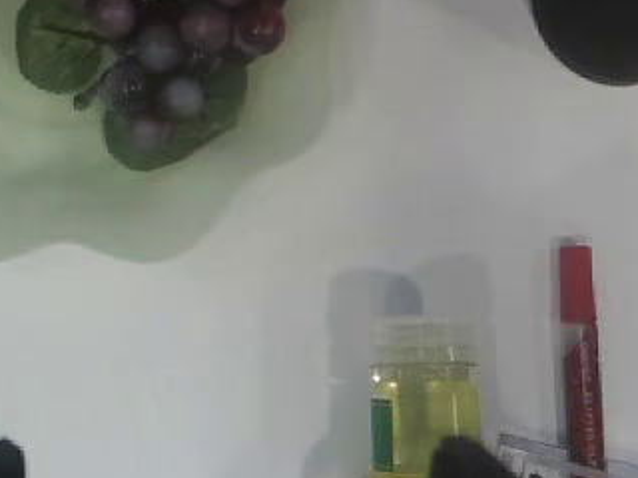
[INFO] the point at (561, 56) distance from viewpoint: 45.2 centimetres
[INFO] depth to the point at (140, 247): 34.8 centimetres
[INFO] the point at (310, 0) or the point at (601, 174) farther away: the point at (601, 174)
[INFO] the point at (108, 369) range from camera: 38.8 centimetres
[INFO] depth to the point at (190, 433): 39.4 centimetres
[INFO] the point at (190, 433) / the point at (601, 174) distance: 21.4 centimetres
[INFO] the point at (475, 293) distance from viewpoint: 43.1 centimetres
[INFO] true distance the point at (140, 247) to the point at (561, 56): 21.6 centimetres
